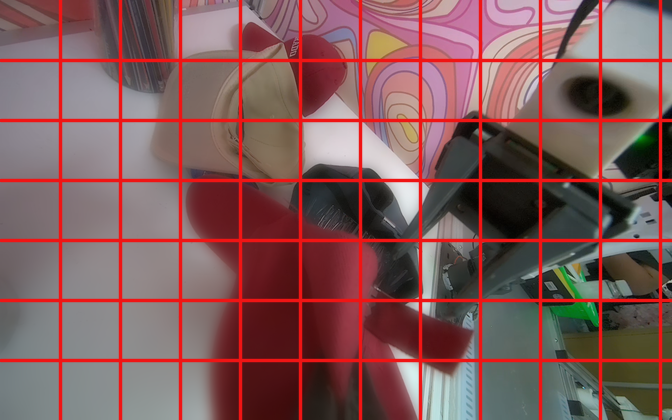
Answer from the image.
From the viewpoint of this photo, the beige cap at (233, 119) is 13 in away.
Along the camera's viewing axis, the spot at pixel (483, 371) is 19 in out.
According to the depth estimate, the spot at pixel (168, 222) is 11 in from the camera.
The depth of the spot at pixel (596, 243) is 5 in.
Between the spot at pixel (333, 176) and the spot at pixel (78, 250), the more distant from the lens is the spot at pixel (333, 176).
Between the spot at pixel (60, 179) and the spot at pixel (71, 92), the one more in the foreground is the spot at pixel (60, 179).
